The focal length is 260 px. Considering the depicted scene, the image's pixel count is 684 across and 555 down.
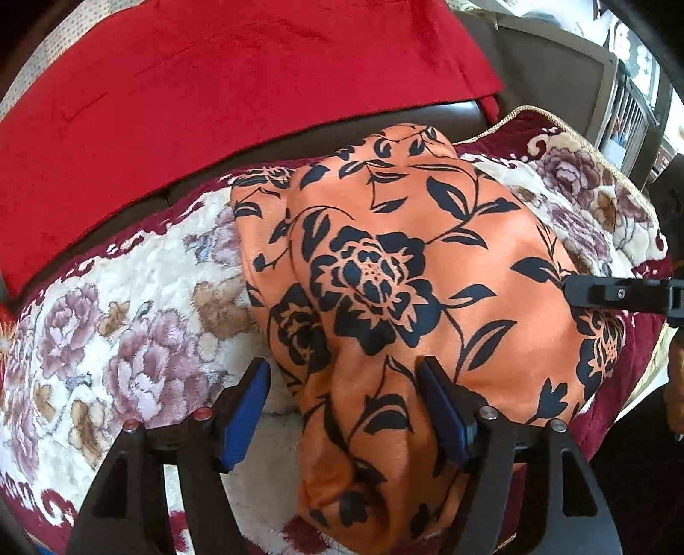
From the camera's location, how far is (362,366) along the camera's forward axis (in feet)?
0.329

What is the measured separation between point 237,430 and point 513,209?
17.8 centimetres

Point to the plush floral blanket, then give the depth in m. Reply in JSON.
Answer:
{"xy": [128, 342], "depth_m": 0.160}

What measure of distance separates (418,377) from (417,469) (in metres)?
0.037

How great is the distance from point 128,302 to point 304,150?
28.8 cm

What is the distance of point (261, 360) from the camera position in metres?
0.106

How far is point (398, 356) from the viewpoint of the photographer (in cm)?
10.2

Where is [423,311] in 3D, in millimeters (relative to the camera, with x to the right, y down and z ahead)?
(37, 8, 111)

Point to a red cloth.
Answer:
(214, 73)

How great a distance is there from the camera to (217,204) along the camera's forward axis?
0.819 feet

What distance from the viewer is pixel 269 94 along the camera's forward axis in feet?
0.921

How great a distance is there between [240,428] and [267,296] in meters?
0.073

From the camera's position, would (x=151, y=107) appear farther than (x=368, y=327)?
Yes

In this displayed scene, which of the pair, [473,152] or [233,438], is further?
[473,152]

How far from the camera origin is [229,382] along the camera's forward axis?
0.142 m

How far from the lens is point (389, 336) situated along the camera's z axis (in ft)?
0.347

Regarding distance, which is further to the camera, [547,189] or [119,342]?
[547,189]

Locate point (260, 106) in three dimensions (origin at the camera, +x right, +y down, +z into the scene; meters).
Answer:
(-0.112, -0.261, 0.287)

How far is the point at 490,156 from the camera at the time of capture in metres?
0.309
